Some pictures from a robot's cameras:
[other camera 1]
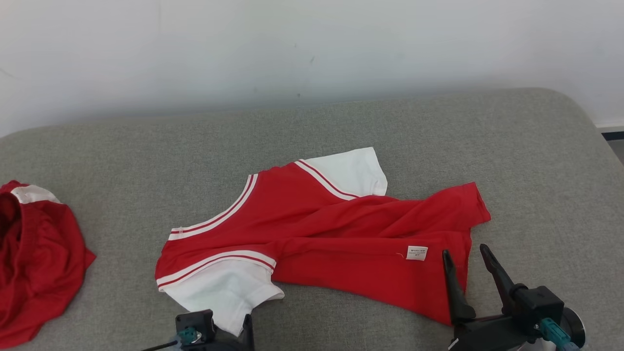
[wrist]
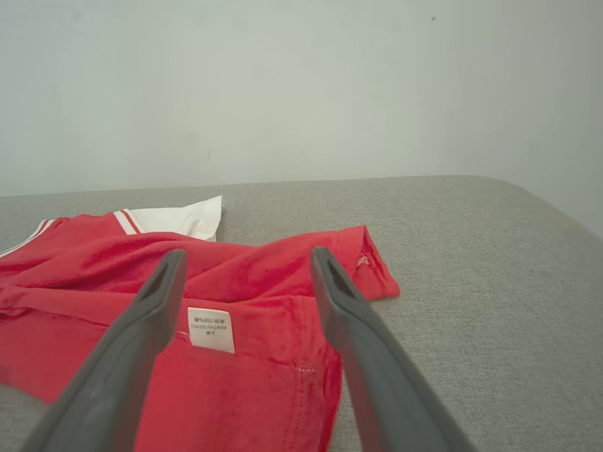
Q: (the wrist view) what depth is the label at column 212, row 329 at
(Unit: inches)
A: Close to 7.2 inches.
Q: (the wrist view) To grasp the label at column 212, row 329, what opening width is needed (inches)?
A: I'd estimate 1.0 inches.
